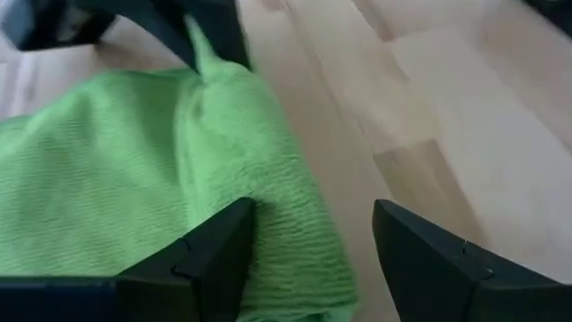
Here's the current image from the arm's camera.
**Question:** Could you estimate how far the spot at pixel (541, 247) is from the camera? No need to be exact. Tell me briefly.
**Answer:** The spot at pixel (541, 247) is at a depth of 12 centimetres.

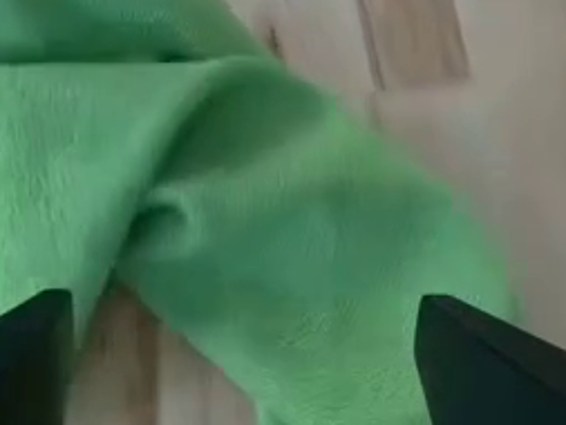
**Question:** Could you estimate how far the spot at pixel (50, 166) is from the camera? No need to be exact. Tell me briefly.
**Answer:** The spot at pixel (50, 166) is at a depth of 24 centimetres.

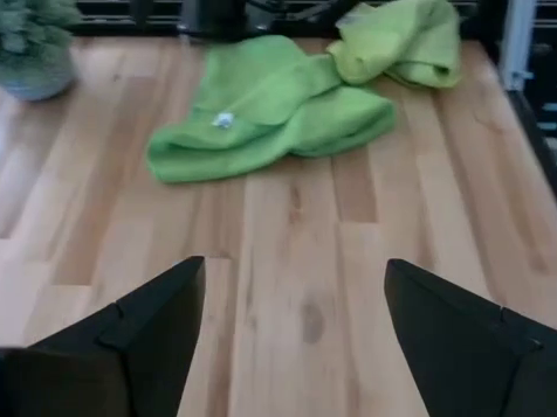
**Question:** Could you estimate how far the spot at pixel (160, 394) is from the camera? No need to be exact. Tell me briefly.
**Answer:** The spot at pixel (160, 394) is at a depth of 7 centimetres.

